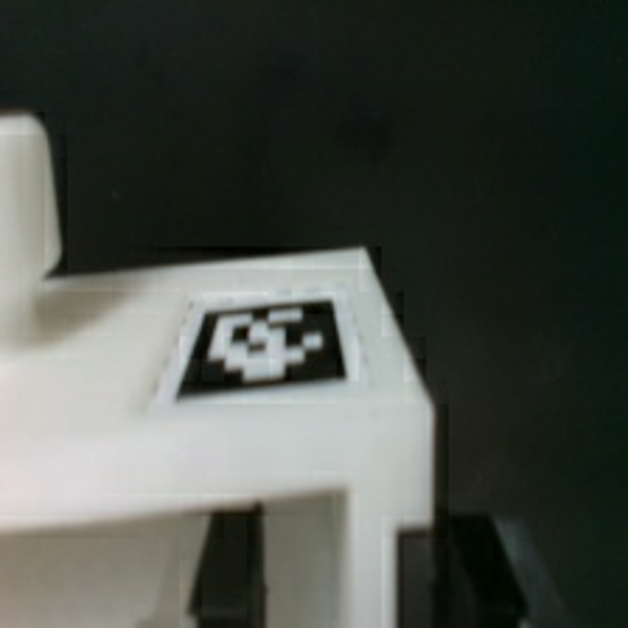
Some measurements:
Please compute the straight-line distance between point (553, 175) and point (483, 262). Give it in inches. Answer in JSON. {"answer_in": 1}
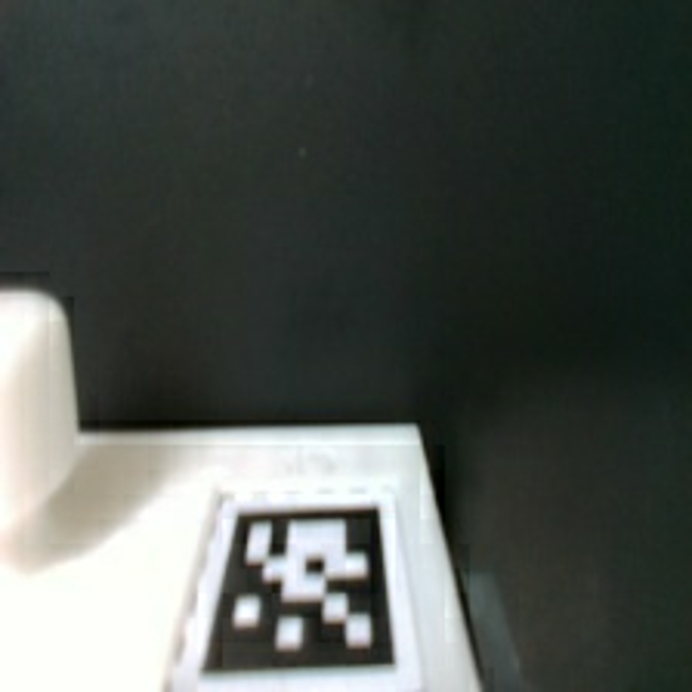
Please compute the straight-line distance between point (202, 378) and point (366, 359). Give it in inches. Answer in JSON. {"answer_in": 1}
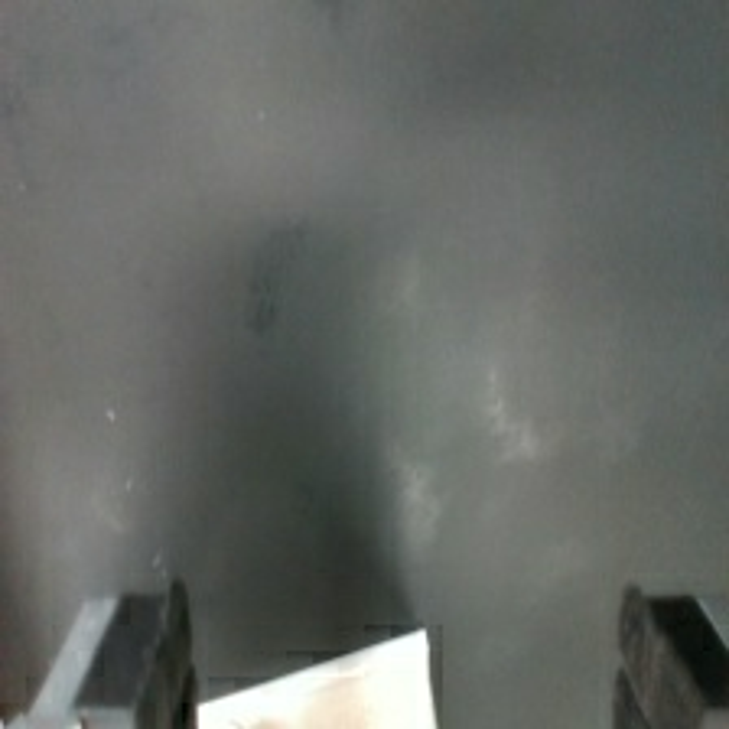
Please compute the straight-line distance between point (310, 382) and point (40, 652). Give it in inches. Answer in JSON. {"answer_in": 4}
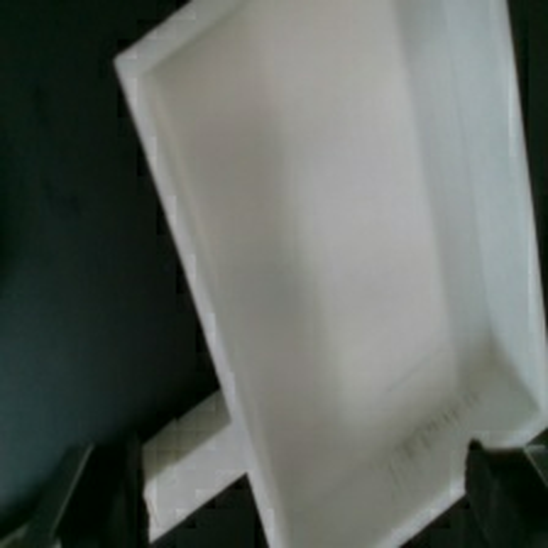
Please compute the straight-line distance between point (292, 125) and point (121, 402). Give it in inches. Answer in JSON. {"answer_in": 5}
